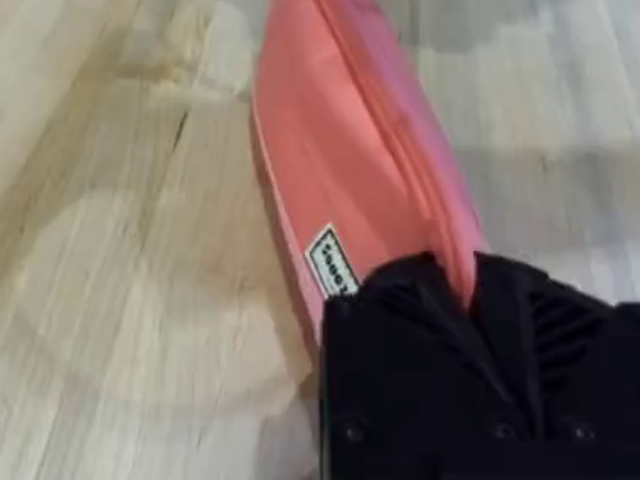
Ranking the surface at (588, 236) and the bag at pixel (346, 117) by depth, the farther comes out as the surface at (588, 236).
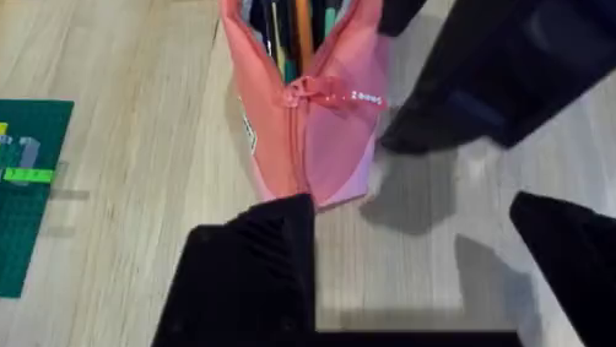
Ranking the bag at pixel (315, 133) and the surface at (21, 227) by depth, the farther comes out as the surface at (21, 227).
